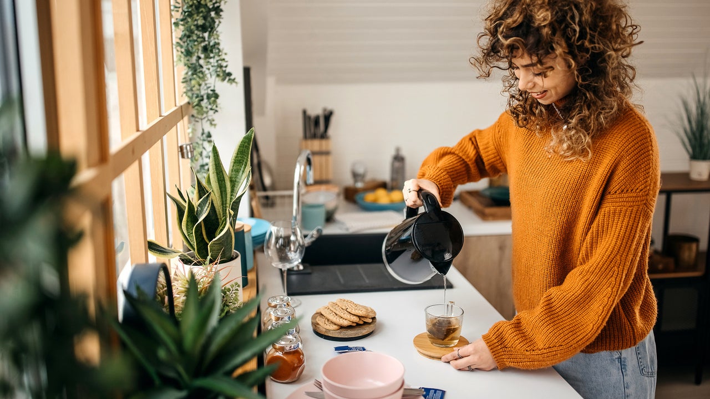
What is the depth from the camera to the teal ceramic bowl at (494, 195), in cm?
314.4
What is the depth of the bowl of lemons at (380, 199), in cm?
317.0
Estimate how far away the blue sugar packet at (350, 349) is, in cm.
146.6
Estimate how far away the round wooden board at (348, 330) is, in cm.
155.3
